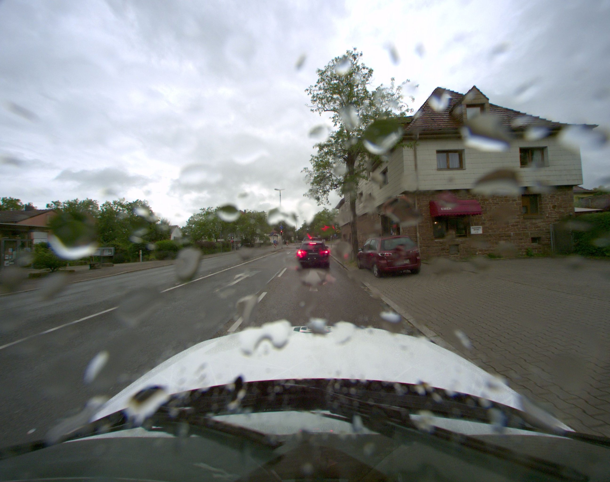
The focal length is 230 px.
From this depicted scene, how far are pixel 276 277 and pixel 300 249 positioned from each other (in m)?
3.26

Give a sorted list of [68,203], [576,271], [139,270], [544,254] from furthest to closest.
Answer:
[68,203], [139,270], [544,254], [576,271]

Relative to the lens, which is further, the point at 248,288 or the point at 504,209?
the point at 504,209

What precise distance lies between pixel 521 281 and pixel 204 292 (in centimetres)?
903

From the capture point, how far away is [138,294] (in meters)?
6.90

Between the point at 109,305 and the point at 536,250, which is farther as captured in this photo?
the point at 536,250

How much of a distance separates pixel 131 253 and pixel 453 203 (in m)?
28.6

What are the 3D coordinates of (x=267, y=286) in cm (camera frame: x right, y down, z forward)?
(-138, 152, 756)

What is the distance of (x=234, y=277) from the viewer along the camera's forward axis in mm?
9586

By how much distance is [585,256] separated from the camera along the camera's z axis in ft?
35.0

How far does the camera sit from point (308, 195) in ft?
51.3

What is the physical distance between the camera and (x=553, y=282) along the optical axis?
19.4ft

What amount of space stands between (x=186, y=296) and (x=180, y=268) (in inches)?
380

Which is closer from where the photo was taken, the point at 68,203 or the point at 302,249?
the point at 302,249

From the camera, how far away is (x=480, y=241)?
12.4 meters

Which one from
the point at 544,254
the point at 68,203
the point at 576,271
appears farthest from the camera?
the point at 68,203

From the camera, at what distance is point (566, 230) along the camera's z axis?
11.8 m

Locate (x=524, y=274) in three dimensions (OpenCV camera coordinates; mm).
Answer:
(6567, 1058, 6974)

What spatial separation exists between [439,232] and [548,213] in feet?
20.2

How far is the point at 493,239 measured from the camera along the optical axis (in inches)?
490

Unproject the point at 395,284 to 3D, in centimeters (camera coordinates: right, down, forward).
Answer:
(290, 149, 762)

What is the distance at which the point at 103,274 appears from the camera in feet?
45.5

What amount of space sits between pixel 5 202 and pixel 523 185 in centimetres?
9834
